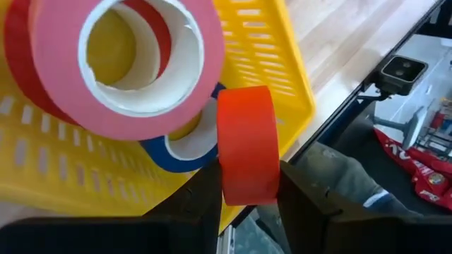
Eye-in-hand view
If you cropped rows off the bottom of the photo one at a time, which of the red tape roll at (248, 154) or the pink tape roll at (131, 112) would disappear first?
the red tape roll
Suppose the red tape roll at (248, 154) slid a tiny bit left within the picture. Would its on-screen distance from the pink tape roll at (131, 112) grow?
no
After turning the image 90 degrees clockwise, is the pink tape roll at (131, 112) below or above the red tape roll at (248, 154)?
above
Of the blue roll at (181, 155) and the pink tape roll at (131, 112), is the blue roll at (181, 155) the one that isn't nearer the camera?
yes
